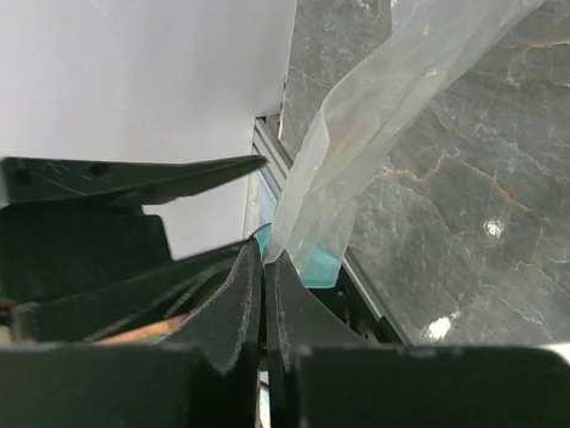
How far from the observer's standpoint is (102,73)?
57.1 cm

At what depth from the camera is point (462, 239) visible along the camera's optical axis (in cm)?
33.9

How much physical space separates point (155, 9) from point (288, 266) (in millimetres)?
517

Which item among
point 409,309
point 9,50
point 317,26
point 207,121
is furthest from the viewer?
point 207,121

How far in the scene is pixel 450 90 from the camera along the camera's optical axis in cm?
32.3

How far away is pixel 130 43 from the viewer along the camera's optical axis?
0.56m

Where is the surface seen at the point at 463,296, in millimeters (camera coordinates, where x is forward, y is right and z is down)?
(349, 129, 59)

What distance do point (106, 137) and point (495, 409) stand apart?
0.66 m

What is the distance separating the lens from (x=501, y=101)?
0.28 meters

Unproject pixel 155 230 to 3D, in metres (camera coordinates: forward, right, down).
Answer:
(0.267, -0.073, 0.009)

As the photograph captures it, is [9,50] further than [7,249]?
Yes

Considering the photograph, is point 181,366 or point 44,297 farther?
point 44,297

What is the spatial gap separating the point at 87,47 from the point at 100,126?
0.11 metres

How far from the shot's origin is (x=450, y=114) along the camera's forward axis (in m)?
0.33

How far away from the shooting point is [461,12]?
11.89 inches

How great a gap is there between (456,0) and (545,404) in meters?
0.33

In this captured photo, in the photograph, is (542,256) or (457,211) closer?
(542,256)

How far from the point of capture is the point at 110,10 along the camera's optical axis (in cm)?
52.5

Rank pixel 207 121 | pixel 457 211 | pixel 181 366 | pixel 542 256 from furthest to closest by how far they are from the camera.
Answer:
pixel 207 121 > pixel 457 211 > pixel 542 256 > pixel 181 366

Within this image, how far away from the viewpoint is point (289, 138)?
1.962 feet

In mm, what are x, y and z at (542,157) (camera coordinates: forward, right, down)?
(267, 145, -32)

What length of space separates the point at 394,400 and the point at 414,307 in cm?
39.8
